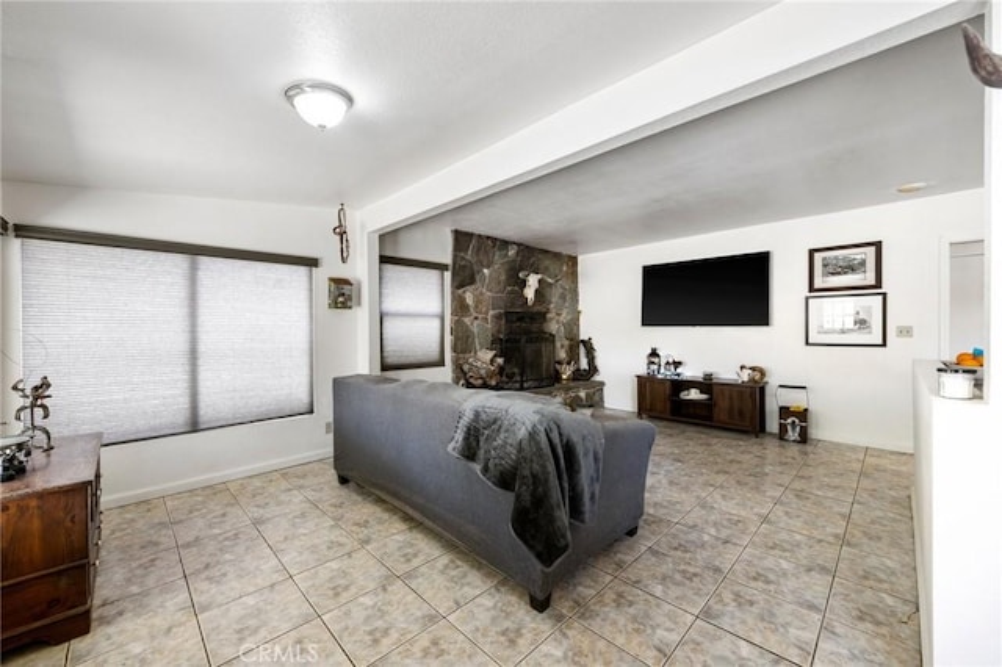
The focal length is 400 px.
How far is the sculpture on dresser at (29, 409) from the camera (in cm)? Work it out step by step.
Endpoints: (41, 376), (46, 451)
Real size: about 38.4 cm
Size in the image = sqrt((46 - 41)^2 + (451 - 376)^2) = 75 px
Distance = focal length * real size / size in the image = 400 * 38.4 / 75 = 204.8 cm
